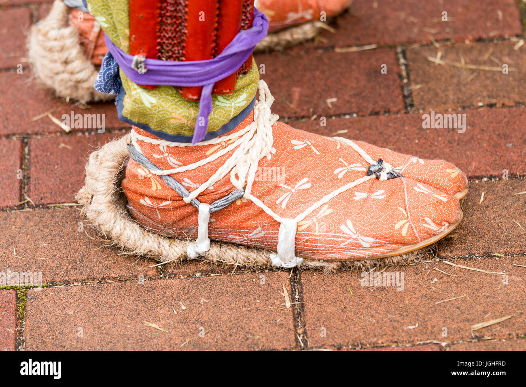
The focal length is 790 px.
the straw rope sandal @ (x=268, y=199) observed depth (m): 0.61
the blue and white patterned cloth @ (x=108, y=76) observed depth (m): 0.57
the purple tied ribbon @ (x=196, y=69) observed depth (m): 0.53
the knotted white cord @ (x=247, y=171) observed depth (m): 0.60
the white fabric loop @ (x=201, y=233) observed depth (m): 0.62
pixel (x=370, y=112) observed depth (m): 0.78
